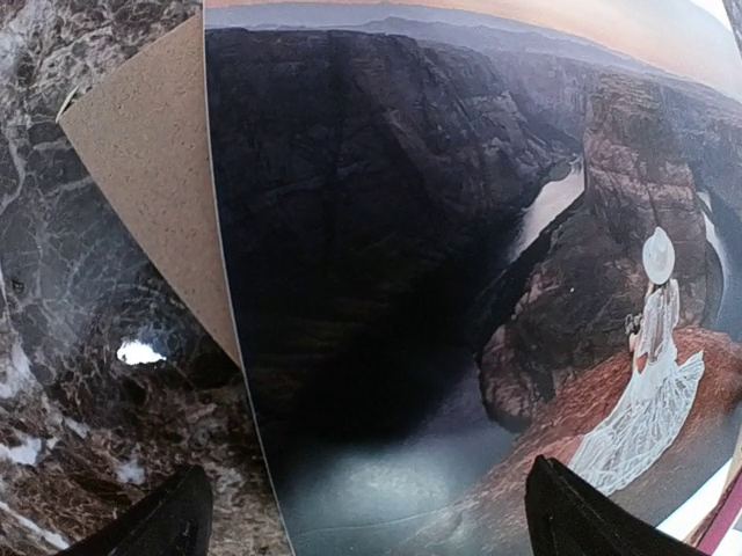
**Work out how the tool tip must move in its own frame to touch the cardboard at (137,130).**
The cardboard at (137,130) is 54 mm left, 87 mm up and 21 mm forward.

